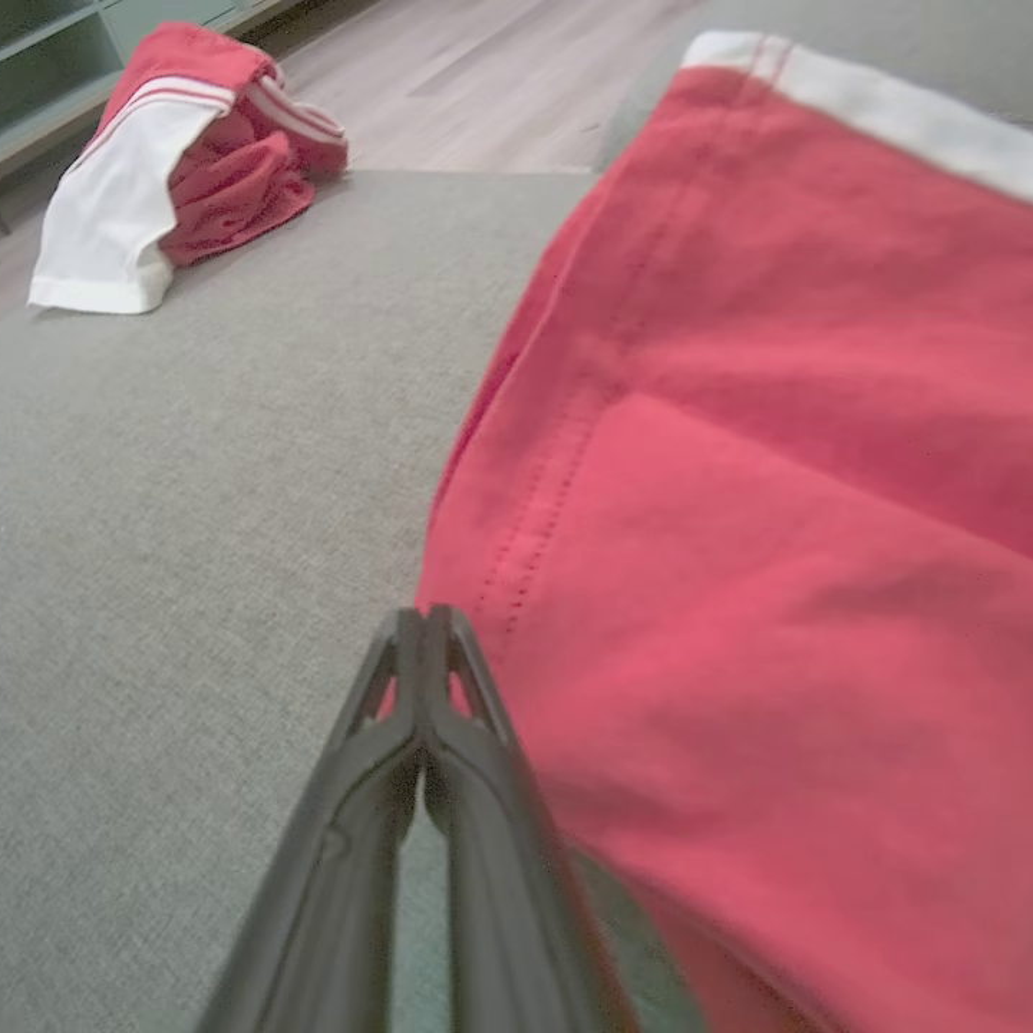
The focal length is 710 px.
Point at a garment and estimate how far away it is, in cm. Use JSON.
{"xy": [201, 162], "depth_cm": 35.0}
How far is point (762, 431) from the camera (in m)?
0.120
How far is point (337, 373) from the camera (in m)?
0.253
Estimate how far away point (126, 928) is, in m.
0.151
